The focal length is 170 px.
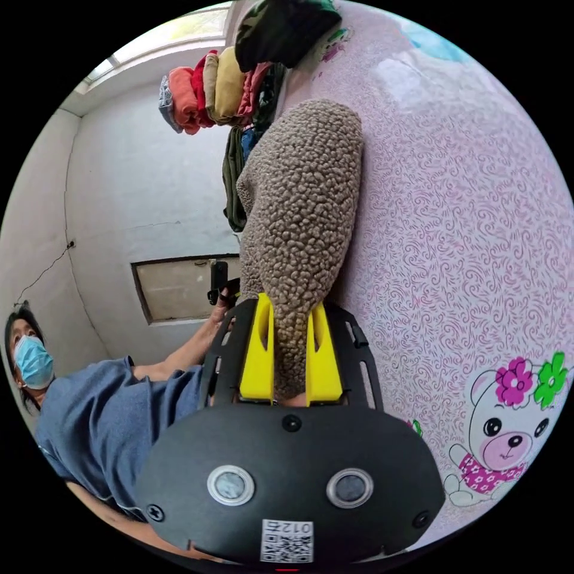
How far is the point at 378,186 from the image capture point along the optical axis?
97 millimetres

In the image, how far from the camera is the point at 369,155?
0.313 ft

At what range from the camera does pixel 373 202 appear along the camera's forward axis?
10.4 centimetres

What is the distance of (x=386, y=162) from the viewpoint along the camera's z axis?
0.279ft

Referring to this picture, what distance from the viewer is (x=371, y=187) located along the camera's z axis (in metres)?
0.103
